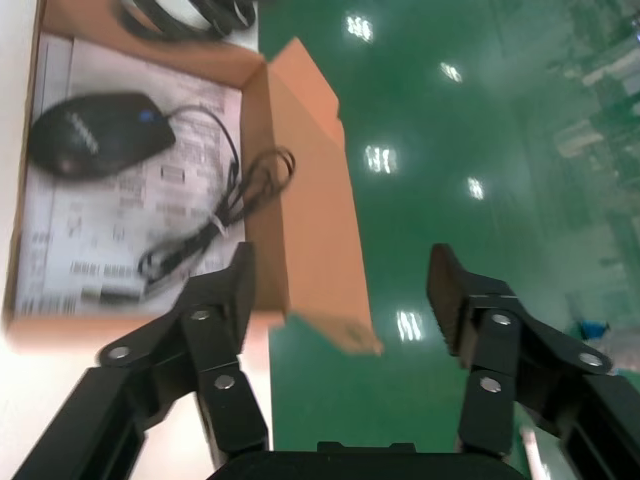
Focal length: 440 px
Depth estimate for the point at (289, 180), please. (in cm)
Roughly 36cm.
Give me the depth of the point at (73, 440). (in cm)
Roughly 8cm.
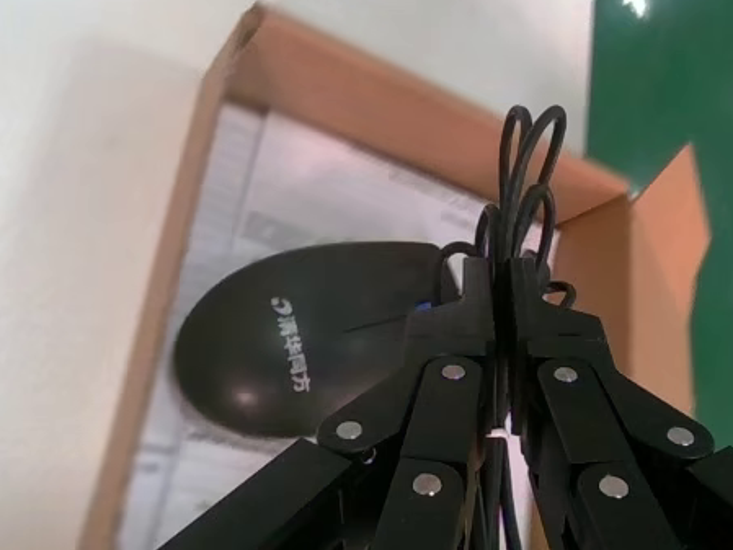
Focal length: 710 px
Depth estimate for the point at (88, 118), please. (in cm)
Roughly 24cm.
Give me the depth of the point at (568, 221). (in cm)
Roughly 30cm.
